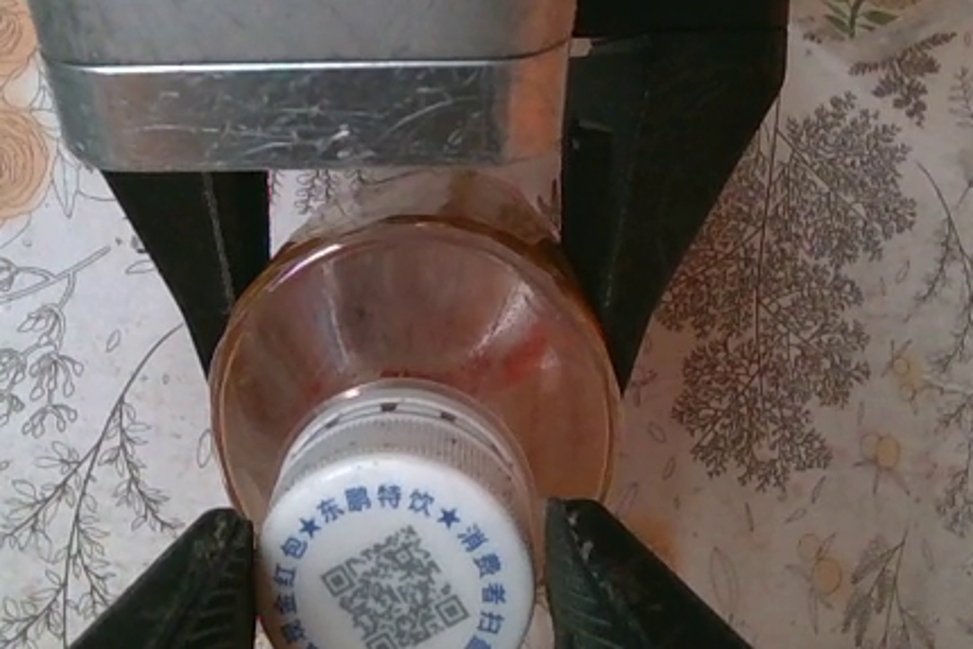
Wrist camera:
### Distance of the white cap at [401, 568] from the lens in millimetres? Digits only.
90

